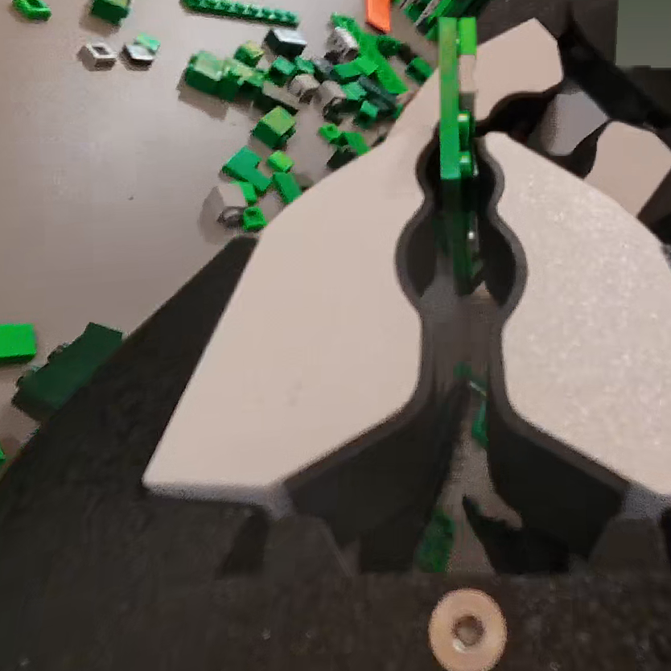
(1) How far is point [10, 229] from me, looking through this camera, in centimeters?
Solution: 17.2 cm.
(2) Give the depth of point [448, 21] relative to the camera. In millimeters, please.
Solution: 108 mm.
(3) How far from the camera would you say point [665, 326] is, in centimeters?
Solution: 7.7 cm.
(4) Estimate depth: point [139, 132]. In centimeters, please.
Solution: 21.2 cm.
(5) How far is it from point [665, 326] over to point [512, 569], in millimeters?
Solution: 132 mm.
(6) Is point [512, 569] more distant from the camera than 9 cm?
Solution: Yep.
